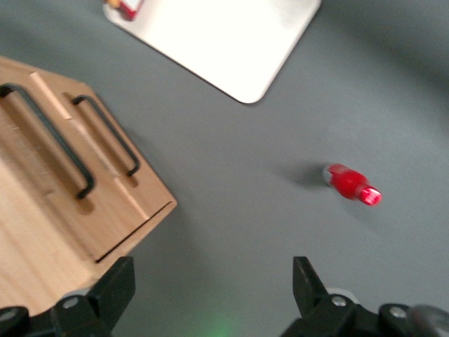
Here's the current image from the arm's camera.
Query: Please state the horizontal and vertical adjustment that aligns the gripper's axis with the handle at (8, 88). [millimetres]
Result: left 261 mm; up 129 mm
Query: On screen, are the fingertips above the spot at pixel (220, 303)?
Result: yes
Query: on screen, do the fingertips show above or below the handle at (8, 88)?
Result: below
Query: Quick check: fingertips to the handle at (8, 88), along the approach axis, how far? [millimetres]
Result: 192 mm
